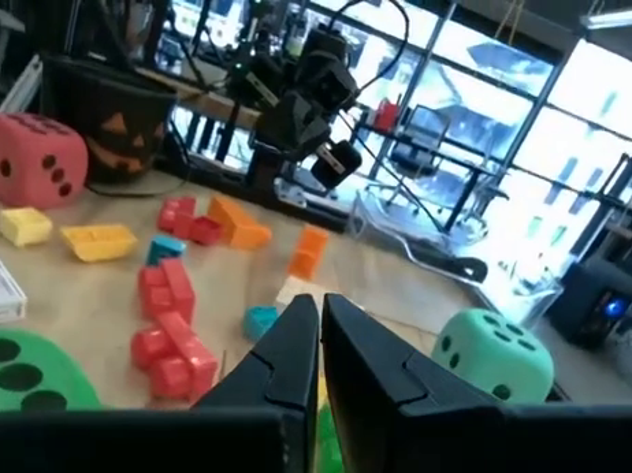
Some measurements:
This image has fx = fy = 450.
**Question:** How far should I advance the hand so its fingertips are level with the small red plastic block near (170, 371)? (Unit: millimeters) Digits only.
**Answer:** 150

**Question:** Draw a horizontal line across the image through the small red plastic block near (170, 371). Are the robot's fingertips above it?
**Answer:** yes

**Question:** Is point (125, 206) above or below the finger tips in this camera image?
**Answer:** above

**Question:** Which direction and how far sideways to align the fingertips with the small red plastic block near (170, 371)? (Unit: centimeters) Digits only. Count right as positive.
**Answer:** -9

